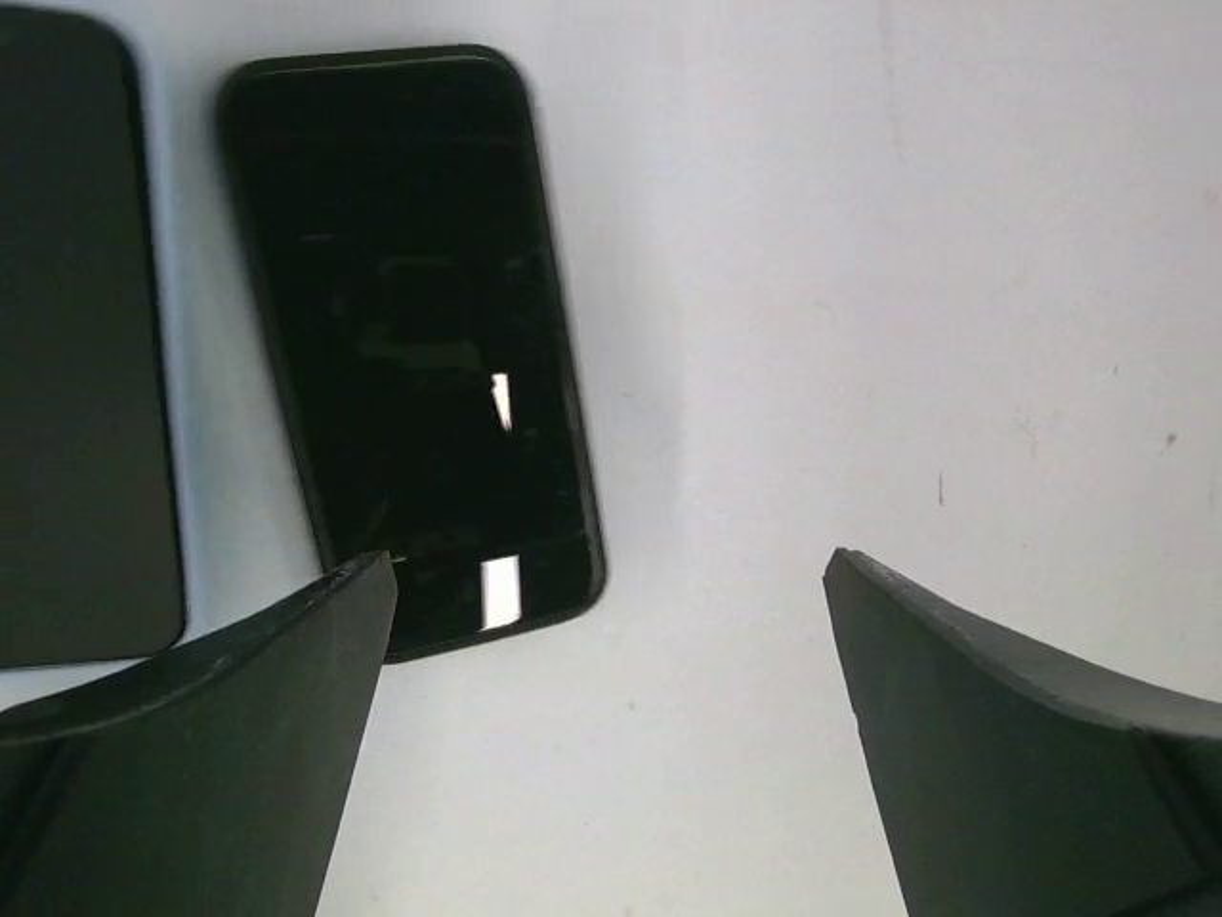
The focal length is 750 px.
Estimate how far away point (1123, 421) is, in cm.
27.4
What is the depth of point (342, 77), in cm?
17.6
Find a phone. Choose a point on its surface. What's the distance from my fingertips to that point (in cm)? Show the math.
Where the fingertips would meet: at (608, 553), depth ≈ 14.9 cm
Phone: at (384, 170), depth ≈ 18.3 cm
Forward = object depth − fingertip depth = 18.3 − 14.9 = 3.4 cm
Right of the fingertips ≈ -5.6 cm
Down from the fingertips ≈ -9.0 cm
Straight-line distance = √(forward² + right² + down²) = √(3.4² + (-5.6)² + (-9.0)²) = 11.1 cm
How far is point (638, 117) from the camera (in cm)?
20.3
